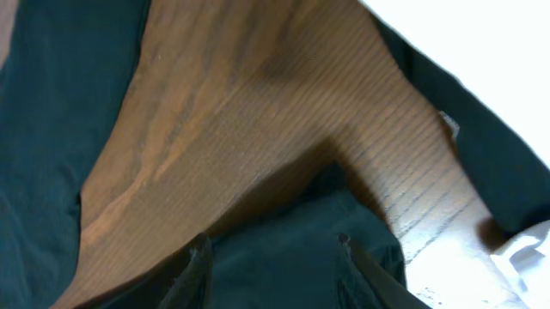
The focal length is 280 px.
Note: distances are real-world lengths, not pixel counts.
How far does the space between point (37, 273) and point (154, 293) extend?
12.50 inches

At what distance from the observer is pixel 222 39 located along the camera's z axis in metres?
0.188

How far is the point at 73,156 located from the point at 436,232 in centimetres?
28.7

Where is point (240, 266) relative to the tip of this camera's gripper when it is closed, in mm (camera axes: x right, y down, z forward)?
(-24, 51, 117)

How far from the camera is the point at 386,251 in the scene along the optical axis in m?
0.179

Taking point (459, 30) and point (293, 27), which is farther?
point (293, 27)

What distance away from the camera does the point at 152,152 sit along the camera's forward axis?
0.218 m

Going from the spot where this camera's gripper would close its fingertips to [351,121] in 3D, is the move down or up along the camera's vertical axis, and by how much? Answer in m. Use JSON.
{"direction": "up", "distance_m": 0.055}

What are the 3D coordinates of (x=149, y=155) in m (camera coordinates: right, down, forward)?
(-0.097, 0.002, 0.219)

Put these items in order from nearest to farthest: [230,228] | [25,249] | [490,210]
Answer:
1. [490,210]
2. [230,228]
3. [25,249]

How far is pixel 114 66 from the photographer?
0.214 m

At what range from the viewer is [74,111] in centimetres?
23.2

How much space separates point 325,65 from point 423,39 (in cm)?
5.5

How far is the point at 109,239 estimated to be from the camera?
0.245 metres

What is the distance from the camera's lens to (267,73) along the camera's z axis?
0.184m

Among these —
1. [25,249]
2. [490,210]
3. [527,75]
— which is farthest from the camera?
[25,249]

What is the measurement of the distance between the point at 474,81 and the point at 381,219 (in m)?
0.094

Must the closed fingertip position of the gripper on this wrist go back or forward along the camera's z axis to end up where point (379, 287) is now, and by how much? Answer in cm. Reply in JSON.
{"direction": "back", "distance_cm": 3.4}

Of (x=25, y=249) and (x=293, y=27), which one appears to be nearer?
(x=293, y=27)

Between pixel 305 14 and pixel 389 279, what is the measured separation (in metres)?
0.158

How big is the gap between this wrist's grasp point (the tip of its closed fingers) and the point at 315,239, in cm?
10.5

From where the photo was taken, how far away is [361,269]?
2.71 inches

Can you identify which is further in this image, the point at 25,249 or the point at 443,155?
the point at 25,249

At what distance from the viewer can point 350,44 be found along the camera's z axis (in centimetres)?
16.8

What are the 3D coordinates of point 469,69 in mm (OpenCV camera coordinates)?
(96, -41, 135)

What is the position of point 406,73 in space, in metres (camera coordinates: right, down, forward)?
(0.077, -0.046, 0.158)

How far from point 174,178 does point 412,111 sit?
0.173 m
